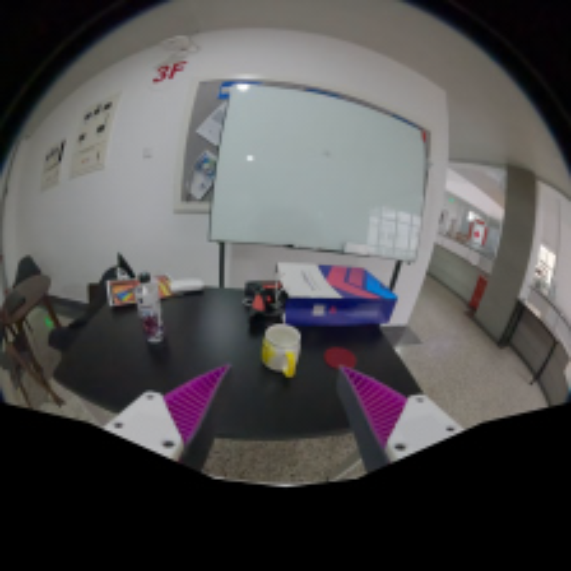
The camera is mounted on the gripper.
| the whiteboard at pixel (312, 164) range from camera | 99.5 cm |
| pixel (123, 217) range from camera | 132.5 cm |
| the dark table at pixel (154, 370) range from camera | 42.8 cm |
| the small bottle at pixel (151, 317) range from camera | 47.9 cm |
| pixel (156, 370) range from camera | 43.1 cm |
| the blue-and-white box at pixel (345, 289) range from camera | 77.0 cm |
